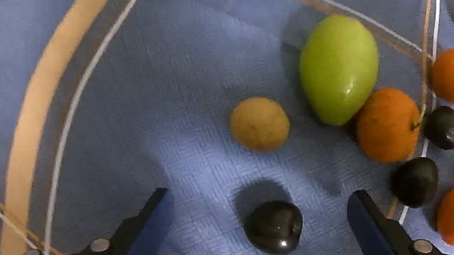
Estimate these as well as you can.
### After a 180-degree roll of the camera about its lens axis, is the rough tan round fruit at column 259, row 123 pictured to the left or right of the large smooth green pear-shaped fruit at column 338, row 68?
Right

### If the photo is cropped starting at the lower edge, would the large smooth green pear-shaped fruit at column 338, row 68 be removed before the rough tan round fruit at column 259, row 123?
No

### Wiping the photo from its left edge toward its right edge, which gets reached sooner, the large smooth green pear-shaped fruit at column 338, row 68 or the rough tan round fruit at column 259, row 123?
The rough tan round fruit

### After applying np.flipud to the image, which would appear higher, the large smooth green pear-shaped fruit at column 338, row 68 or the rough tan round fruit at column 259, row 123?
The rough tan round fruit

